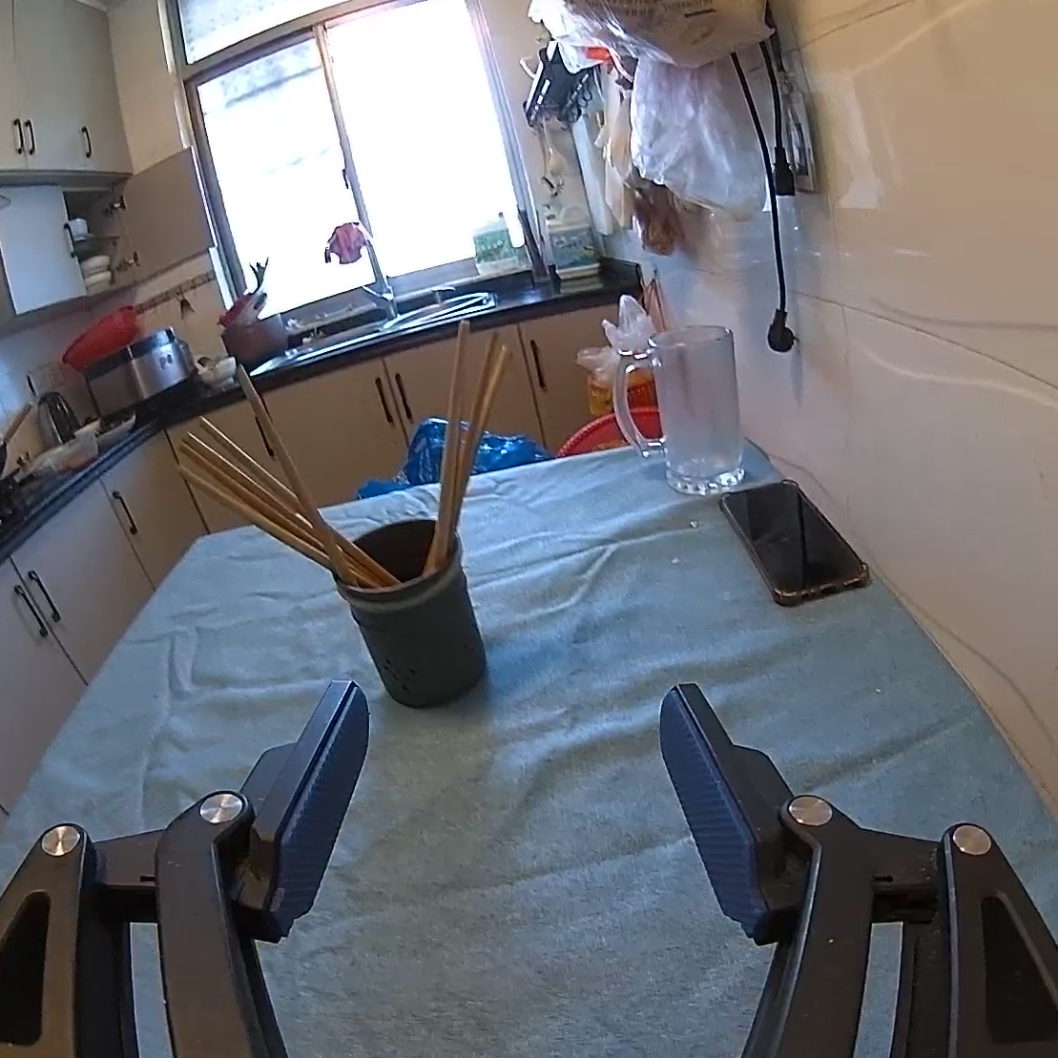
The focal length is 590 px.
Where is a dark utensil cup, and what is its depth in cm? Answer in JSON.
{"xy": [419, 628], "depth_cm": 33.9}
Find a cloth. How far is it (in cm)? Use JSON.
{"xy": [514, 938], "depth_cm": 22.3}
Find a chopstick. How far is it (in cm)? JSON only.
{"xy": [429, 567], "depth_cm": 35.5}
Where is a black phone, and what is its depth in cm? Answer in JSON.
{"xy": [800, 554], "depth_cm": 41.2}
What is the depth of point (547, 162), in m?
1.58
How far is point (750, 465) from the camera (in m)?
0.57
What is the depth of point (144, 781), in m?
0.34
